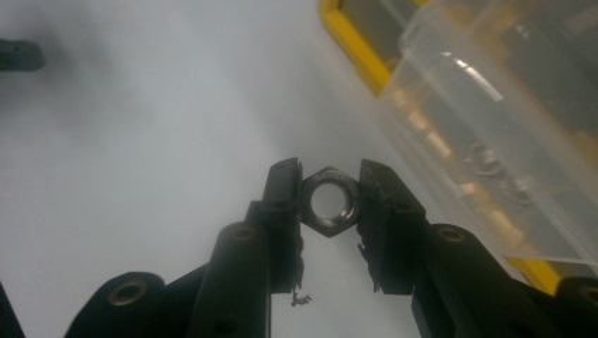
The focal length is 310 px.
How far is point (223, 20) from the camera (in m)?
0.334
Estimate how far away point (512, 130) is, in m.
0.207
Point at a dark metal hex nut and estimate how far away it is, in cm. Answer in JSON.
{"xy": [333, 226], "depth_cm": 9.2}
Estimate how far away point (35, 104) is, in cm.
29.8
